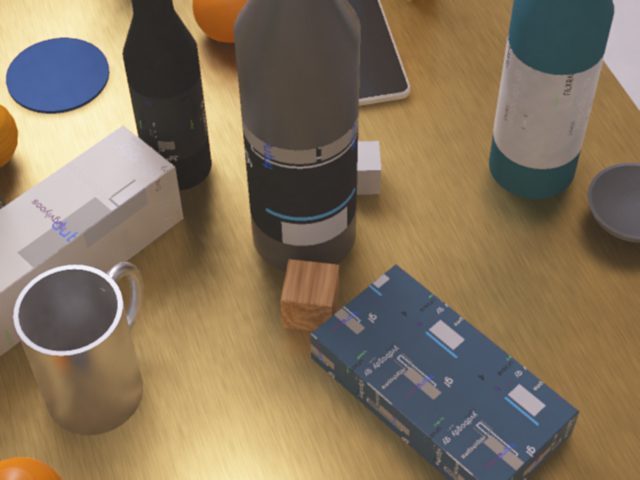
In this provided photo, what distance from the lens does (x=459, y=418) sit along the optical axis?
871mm

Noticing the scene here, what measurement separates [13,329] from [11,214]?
90 millimetres

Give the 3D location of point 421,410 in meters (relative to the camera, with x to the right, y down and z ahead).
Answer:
(0.074, 0.124, 0.875)

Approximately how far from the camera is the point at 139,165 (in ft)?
3.205

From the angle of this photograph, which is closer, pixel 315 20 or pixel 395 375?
pixel 315 20

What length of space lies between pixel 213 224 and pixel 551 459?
0.343 metres

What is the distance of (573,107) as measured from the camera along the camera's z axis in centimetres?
95.3

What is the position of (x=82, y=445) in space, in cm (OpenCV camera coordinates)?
(-17.8, 15.4, 90.3)

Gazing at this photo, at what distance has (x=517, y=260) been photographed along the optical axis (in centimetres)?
100.1

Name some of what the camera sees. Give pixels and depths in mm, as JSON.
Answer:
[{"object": "coaster", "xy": [57, 75], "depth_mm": 1130}, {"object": "cube", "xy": [309, 294], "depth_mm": 934}]

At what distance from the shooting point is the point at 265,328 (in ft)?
3.161

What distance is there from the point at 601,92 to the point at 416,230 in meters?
0.239

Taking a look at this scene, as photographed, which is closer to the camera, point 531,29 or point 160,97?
point 531,29

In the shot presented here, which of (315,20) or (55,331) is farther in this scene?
(55,331)

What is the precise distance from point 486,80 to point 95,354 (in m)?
0.486

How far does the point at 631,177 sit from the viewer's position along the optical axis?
1036 mm

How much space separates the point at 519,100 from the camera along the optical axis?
3.146ft

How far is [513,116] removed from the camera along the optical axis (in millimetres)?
977
